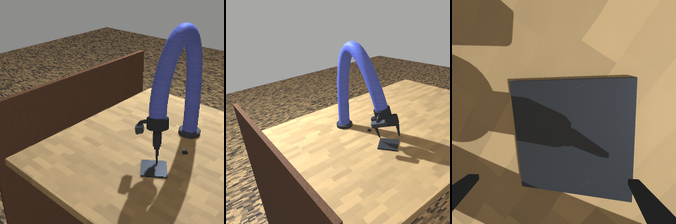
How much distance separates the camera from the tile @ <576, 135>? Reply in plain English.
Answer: Somewhere near 13.1 cm.
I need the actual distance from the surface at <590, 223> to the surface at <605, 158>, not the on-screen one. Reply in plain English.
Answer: I get 6.9 cm.
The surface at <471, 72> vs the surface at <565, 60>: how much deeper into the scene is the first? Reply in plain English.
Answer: Around 2.6 cm, I think.
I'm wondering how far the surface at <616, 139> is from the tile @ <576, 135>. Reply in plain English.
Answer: It comes to 2.8 cm.
